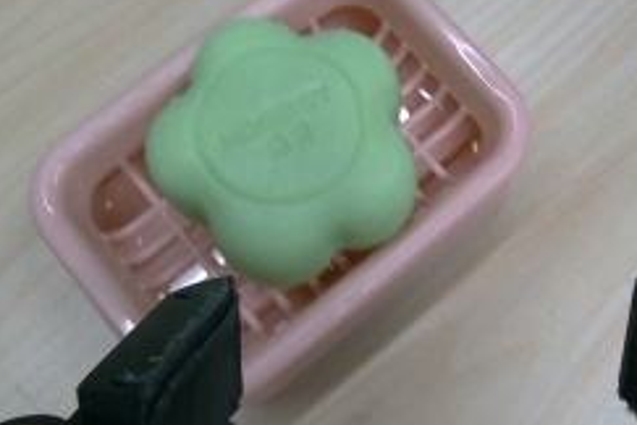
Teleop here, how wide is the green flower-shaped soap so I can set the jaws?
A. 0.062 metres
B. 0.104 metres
A.

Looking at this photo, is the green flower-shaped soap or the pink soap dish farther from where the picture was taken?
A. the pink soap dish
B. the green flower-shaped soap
A.

